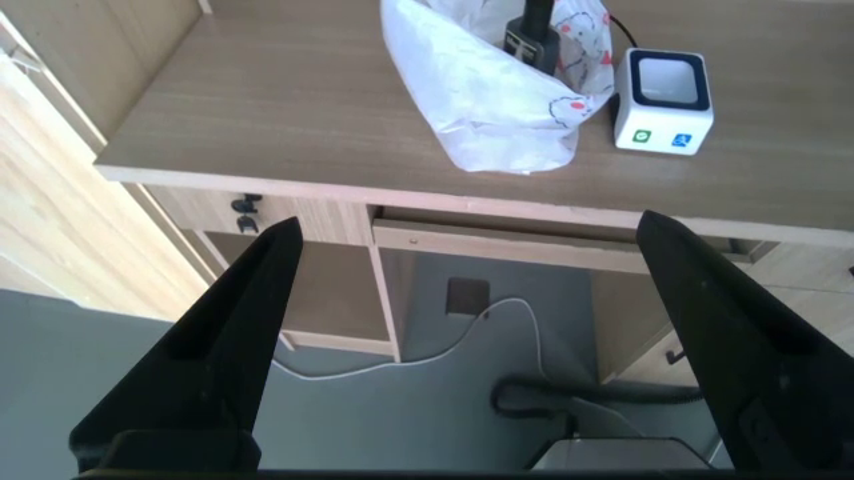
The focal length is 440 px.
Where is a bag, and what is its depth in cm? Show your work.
Location: (505, 112)
Edge pixels: (406, 86), (613, 86)
Size in pixels = 613 - 406 = 207 px
Real size ~ 23.0 cm
Depth = focal length * real size / size in pixels = 440 * 23.0 / 207 = 48.9 cm
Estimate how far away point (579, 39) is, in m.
0.541
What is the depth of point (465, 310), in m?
1.187
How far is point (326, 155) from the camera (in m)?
0.523
